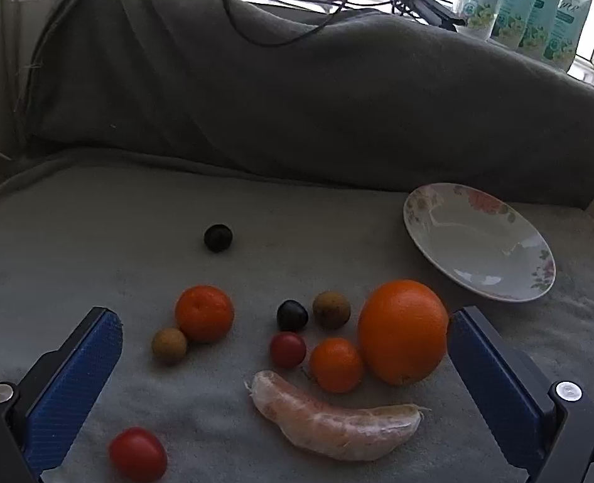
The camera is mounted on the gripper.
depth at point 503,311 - 328 millimetres
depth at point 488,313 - 325 millimetres
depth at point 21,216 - 304 millimetres
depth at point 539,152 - 437 millimetres
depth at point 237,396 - 235 millimetres
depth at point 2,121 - 323 millimetres
